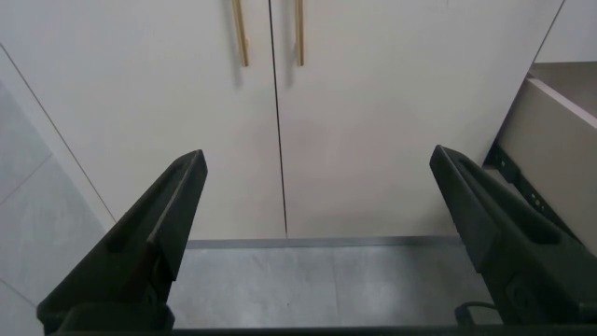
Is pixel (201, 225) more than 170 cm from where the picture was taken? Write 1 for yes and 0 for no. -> 0
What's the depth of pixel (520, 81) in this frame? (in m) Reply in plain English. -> From where the picture was taken, pixel (520, 81) is about 0.474 m away.
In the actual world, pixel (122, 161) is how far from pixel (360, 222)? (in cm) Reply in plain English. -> The 3D distance between pixel (122, 161) and pixel (360, 222) comes to 50.9 cm.
